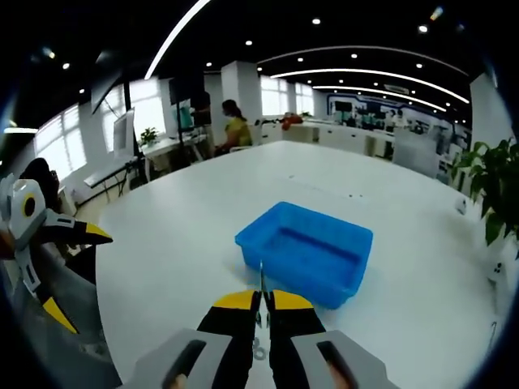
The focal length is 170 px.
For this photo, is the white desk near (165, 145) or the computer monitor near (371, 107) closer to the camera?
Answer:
The white desk
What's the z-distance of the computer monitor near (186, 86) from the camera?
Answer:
50.9 in
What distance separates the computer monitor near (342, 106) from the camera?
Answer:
164.5 in
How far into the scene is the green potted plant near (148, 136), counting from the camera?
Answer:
92.1 in
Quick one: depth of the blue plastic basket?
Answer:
9.6 in
